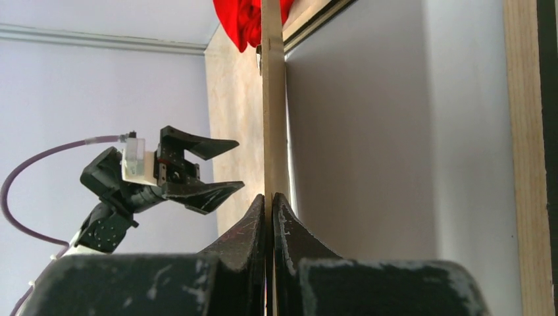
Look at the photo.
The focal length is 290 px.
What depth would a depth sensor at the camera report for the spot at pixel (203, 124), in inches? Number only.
38.3

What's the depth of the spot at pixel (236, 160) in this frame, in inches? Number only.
27.4

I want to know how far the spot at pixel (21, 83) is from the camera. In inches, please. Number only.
30.0

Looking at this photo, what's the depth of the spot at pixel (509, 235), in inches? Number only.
7.1

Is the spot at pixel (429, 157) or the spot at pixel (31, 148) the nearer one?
spot at pixel (429, 157)

